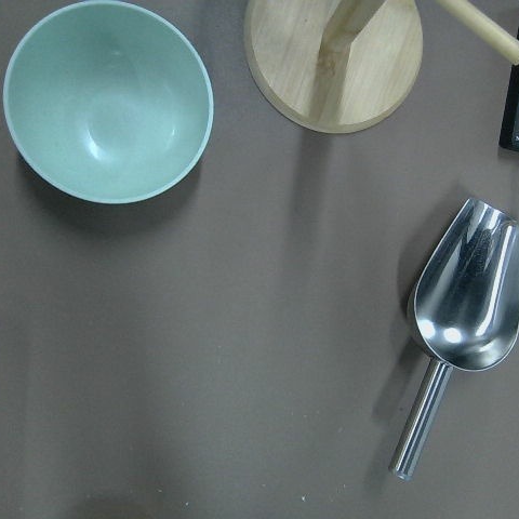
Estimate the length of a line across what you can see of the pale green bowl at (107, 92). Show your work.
Actual size ≈ 13.3 cm
Opposite edges: (3, 101), (212, 101)
Apparent size = 212 - 3 = 209 px
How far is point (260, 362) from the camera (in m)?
0.415
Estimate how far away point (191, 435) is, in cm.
40.8
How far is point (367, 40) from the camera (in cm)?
40.8
